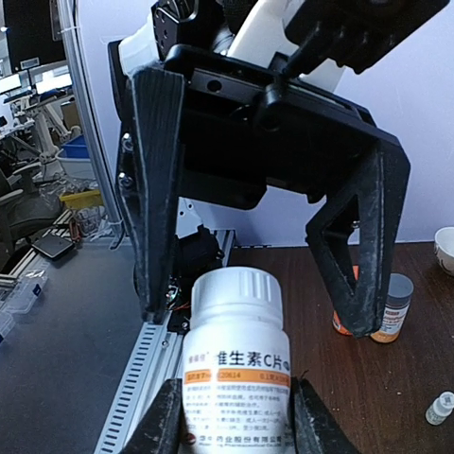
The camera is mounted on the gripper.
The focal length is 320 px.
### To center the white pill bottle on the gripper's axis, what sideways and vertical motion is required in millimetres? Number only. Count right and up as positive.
-1, +23

